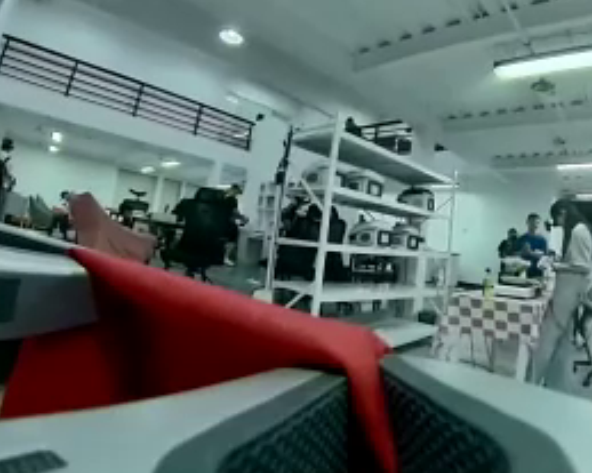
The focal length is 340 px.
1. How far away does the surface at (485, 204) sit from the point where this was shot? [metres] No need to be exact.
5.4
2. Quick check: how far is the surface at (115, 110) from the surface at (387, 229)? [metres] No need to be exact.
6.6
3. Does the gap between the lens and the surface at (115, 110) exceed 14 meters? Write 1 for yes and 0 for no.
0
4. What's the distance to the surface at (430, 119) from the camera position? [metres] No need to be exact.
4.3
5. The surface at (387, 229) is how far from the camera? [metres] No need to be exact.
3.2
